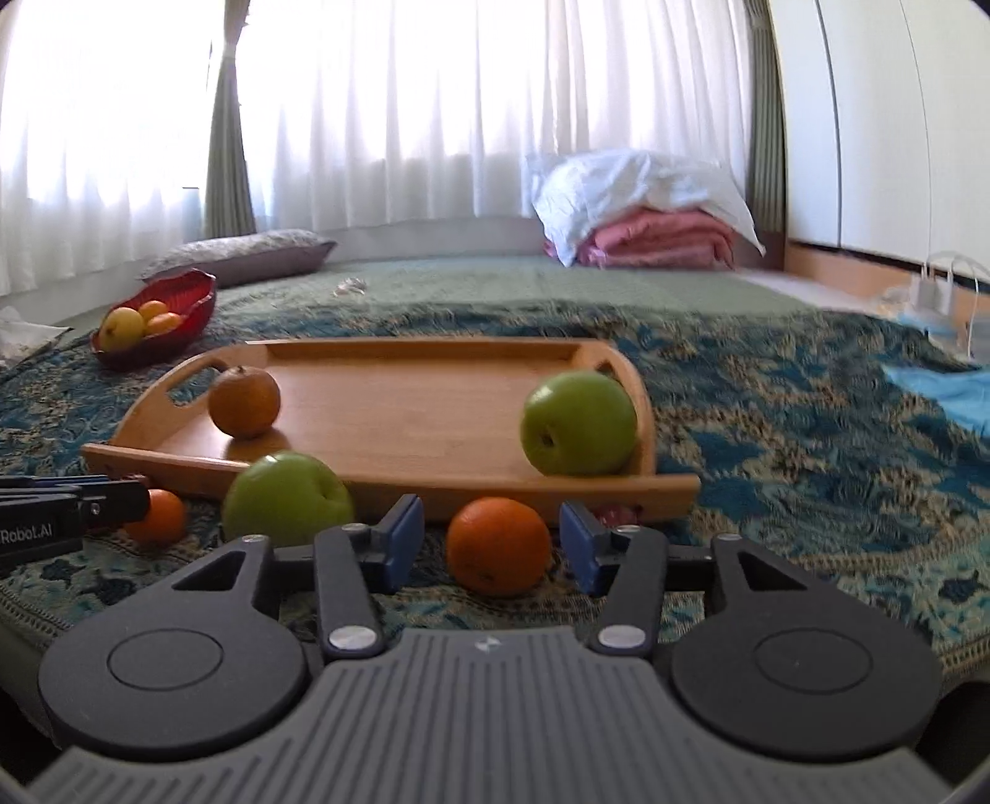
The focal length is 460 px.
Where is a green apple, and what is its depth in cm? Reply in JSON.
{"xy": [579, 420], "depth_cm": 21.1}
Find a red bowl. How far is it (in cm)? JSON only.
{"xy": [190, 294], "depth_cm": 61.5}
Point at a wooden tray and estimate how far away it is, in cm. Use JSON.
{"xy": [421, 417], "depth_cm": 31.7}
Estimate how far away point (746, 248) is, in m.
1.470
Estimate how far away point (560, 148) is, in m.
1.579
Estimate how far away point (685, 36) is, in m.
1.329
